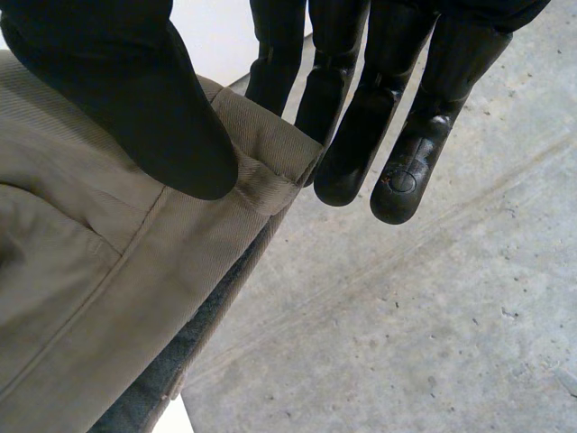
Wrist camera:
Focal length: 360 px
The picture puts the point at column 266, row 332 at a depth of 660 mm.
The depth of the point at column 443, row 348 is 578 mm.
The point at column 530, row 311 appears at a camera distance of 566 mm.
